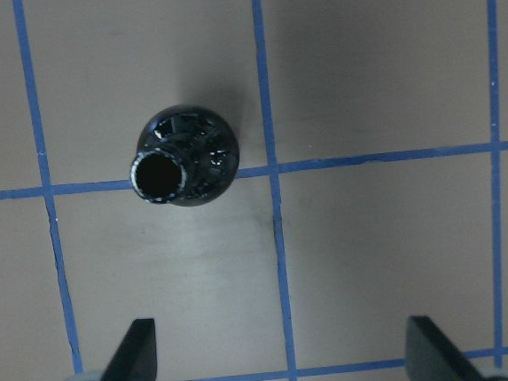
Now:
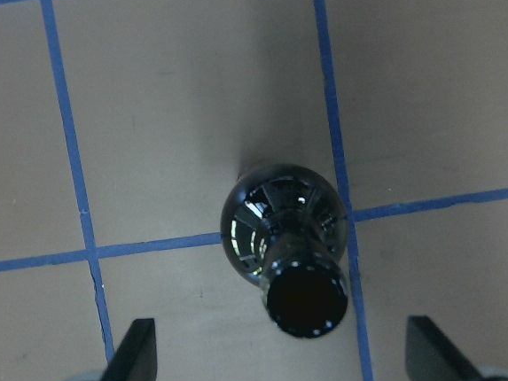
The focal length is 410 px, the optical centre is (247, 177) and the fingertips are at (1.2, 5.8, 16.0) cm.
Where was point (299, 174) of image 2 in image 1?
[205, 114]
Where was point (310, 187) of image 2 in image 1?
[212, 125]
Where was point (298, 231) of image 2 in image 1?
[183, 148]
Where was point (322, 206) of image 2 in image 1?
[217, 140]
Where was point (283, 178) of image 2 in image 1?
[191, 115]
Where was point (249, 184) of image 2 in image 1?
[162, 117]
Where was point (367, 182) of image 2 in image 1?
[291, 139]
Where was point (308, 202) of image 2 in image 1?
[205, 135]
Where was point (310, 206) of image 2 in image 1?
[206, 137]
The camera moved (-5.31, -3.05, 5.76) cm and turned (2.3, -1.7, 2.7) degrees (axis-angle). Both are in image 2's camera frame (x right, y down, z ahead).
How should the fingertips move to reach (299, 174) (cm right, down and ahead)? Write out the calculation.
In image 1: (205, 114)
Lens distortion: small
Without the rotation = (205, 114) rotated by (-2.3, 1.7, -2.7) degrees = (215, 133)
Parallax in x = 215 - 299 = -84 px
Pixels from centre = 215 - 247 = -32 px
Depth = (focal length * move right - pixels from centre * move ahead) / parallax = (410 * (-5.31) - (-32) * 5.76) / (-84) = (-2177.1 - (-184.32)) / (-84) = -1992.78 / (-84) = 23.7 cm
Right of the camera = (x - centre x) * depth / focal length = (299 - 247) * 23.7 / 410 = 3.0 cm
Down from the camera = (y - centre y) * depth / focal length = (174 - 177) * 23.7 / 410 = -0.2 cm
From the fingertips = (right, down, depth) - fingertips = (3.0, -0.2, 23.7) - (1.2, 5.8, 16.0) = (1.8, -6.0, 7.7) cm
Is that point where the fingertips would close? no
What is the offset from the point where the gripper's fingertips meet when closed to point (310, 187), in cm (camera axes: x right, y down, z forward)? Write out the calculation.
In image 1: (212, 125)
Lens distortion: small
Without the rotation = (212, 125) rotated by (-2.3, 1.7, -2.7) degrees = (222, 143)
Parallax in x = 222 - 310 = -88 px
Pixels from centre = 222 - 247 = -25 px
Depth = (focal length * move right - pixels from centre * move ahead) / parallax = (410 * (-5.31) - (-25) * 5.76) / (-88) = (-2177.1 - (-144)) / (-88) = -2033.1 / (-88) = 23.1 cm
Right of the camera = (x - centre x) * depth / focal length = (310 - 247) * 23.1 / 410 = 3.5 cm
Down from the camera = (y - centre y) * depth / focal length = (187 - 177) * 23.1 / 410 = 0.6 cm
From the fingertips = (right, down, depth) - fingertips = (3.5, 0.6, 23.1) - (1.2, 5.8, 16.0) = (2.3, -5.2, 7.1) cm
Is that point where the fingertips would close? no
